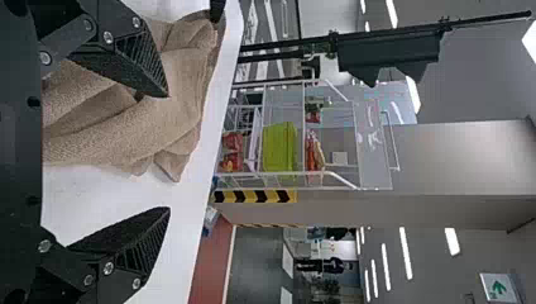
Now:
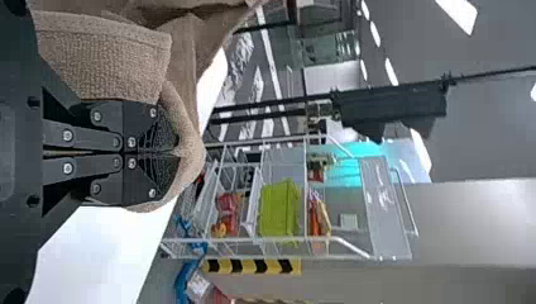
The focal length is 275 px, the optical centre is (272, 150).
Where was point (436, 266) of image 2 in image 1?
[413, 196]
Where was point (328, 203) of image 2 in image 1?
[323, 142]
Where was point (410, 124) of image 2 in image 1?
[404, 69]
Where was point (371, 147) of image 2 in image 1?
[364, 90]
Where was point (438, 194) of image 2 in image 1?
[422, 134]
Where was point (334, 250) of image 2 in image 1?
[327, 182]
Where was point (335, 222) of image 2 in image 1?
[328, 159]
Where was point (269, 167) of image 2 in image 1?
[270, 110]
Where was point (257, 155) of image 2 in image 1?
[255, 96]
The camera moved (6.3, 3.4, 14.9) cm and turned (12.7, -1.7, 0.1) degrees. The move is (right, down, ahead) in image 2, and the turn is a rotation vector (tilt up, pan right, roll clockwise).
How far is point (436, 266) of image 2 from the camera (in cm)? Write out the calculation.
Match in image 1: (413, 196)
Lens distortion: small
Corrected for the turn = (413, 196) rotated by (-12.7, 1.7, -0.1) degrees = (433, 263)
Shift in x = 433 - 436 = -3 px, too small to triangulate
Depth: about 177.4 cm
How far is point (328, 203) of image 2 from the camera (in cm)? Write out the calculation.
Match in image 1: (323, 142)
Lens distortion: small
Corrected for the turn = (323, 142) rotated by (-12.7, 1.7, -0.1) degrees = (333, 204)
Shift in x = 333 - 328 = 5 px, too small to triangulate
Depth: about 228.0 cm
